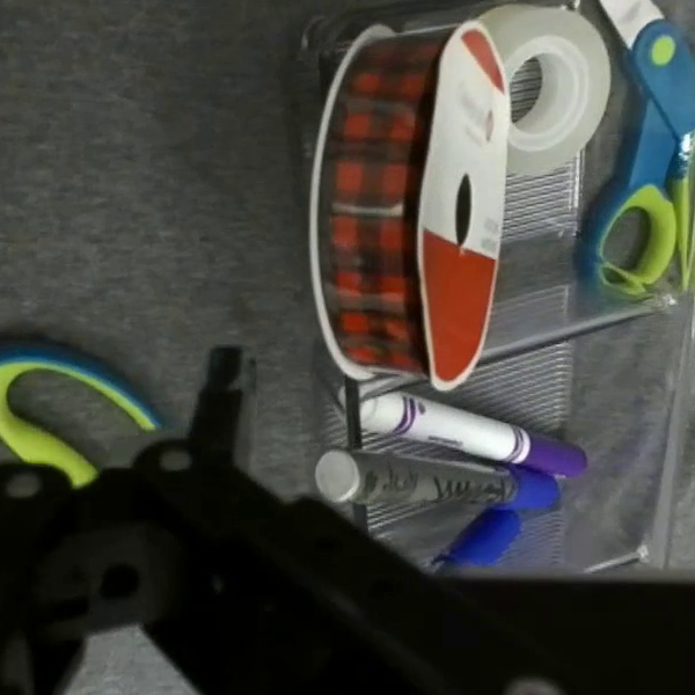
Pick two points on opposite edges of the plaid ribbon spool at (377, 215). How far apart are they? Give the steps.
Physical span ≈ 8.4 cm
Endpoints: (368, 366), (388, 38)
Span in pixels = √((388 - 368)² + (366 - 38)²) = 329 px
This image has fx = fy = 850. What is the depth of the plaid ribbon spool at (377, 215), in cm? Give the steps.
Distance from the camera = focal length × physical span / span in pixels = 850 × 8.4 / 329 = 21.7 cm
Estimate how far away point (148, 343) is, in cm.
28.1
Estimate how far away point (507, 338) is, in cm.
33.1
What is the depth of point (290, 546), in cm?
9.0
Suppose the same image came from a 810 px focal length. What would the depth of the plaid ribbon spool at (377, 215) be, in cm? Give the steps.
Distance from the camera = focal length × physical span / span in pixels = 810 × 8.4 / 329 = 20.7 cm
